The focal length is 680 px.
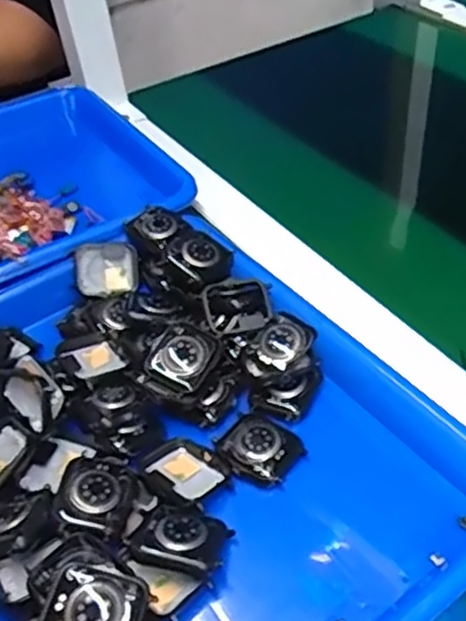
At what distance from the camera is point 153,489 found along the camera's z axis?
362 mm

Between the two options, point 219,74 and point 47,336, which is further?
point 219,74

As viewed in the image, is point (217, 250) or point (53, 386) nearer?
point (53, 386)

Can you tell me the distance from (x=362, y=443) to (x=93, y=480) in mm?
147

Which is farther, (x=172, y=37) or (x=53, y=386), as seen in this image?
(x=172, y=37)

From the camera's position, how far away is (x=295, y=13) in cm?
141.8

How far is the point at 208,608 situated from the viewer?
1.042 feet

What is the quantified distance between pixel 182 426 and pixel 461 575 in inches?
6.70

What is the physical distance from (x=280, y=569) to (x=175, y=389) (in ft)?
0.383

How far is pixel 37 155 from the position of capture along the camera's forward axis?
2.242ft

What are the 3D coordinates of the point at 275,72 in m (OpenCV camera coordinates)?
(0.051, -0.283, 0.811)

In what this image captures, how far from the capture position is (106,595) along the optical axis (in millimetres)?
294

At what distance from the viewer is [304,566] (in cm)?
33.1

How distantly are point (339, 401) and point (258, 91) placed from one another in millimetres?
522

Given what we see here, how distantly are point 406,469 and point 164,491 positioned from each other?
0.131 m

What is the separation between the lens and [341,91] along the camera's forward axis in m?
0.867

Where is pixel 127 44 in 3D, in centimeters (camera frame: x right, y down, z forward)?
(-19.7, -50.2, 130.6)

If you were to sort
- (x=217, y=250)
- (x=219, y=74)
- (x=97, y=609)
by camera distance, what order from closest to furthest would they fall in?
1. (x=97, y=609)
2. (x=217, y=250)
3. (x=219, y=74)

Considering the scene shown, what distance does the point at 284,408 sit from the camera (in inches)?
15.44

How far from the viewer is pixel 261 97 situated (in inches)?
32.25

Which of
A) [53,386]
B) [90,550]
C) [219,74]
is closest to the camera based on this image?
[90,550]

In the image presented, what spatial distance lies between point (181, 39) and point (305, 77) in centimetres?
60.6

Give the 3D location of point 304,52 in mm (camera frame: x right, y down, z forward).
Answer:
(85, -308, 814)
